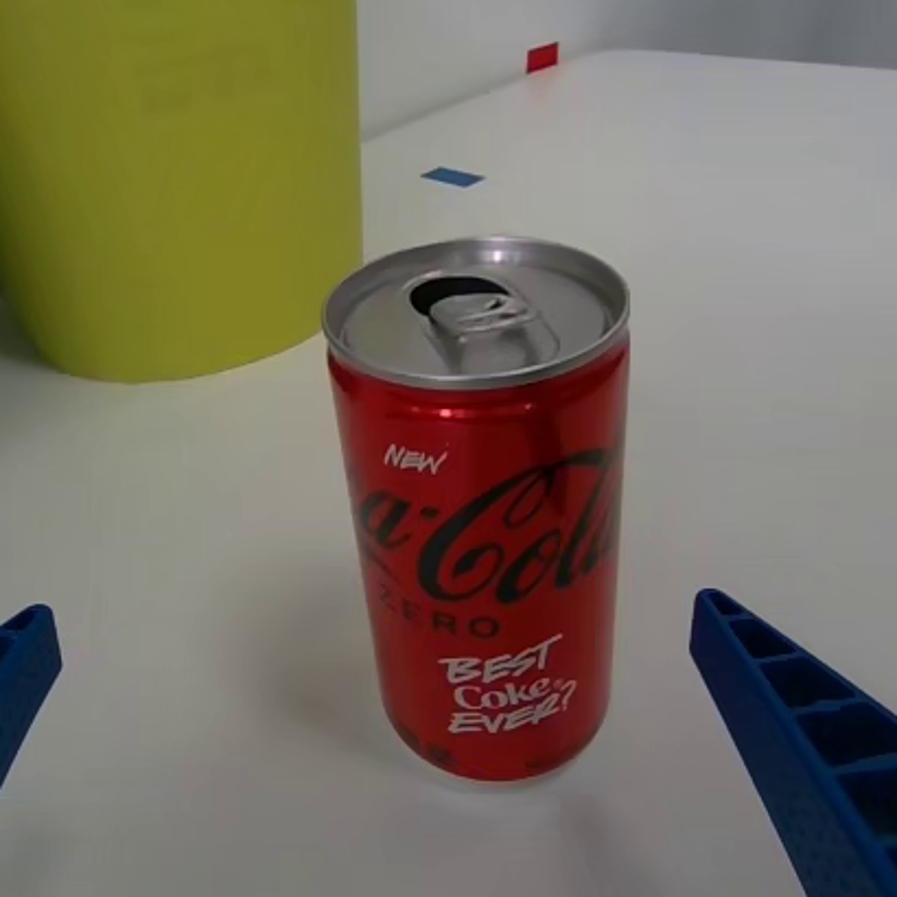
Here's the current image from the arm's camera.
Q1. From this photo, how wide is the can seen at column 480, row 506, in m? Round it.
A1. 0.05 m

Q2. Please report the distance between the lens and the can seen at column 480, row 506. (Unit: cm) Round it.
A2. 14 cm

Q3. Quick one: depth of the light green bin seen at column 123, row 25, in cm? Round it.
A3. 27 cm

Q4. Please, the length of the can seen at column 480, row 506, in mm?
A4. 110 mm

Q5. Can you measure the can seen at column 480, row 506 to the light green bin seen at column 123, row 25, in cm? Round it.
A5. 21 cm

